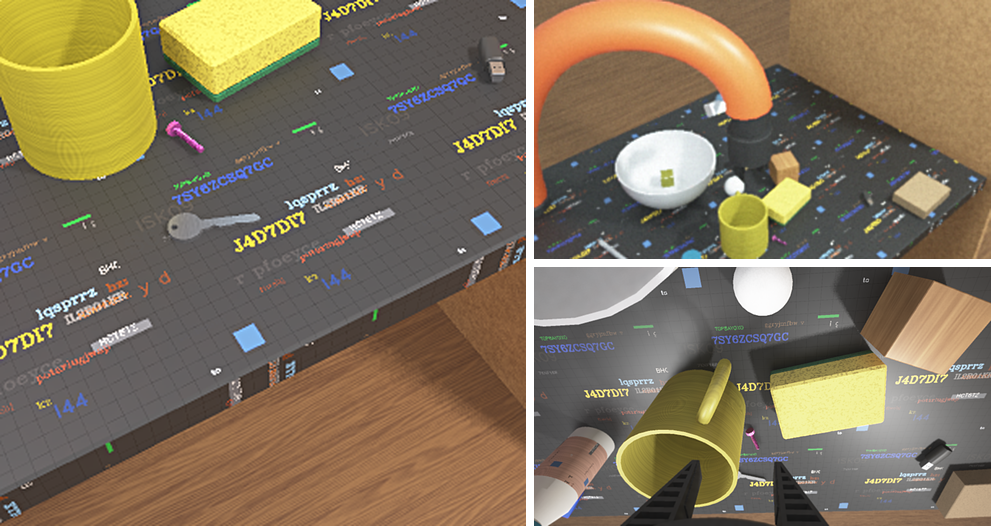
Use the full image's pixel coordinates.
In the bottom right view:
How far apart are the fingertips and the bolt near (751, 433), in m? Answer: roughly 0.123 m
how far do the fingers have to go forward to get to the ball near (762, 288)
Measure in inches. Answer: Approx. 2.7 in.
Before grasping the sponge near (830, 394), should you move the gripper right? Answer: Yes.
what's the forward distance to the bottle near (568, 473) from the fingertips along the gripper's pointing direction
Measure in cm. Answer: Something like 6.0 cm.
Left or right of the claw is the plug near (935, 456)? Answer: The plug near (935, 456)? right.
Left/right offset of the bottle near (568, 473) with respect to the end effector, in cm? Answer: Close to 16.7 cm left.
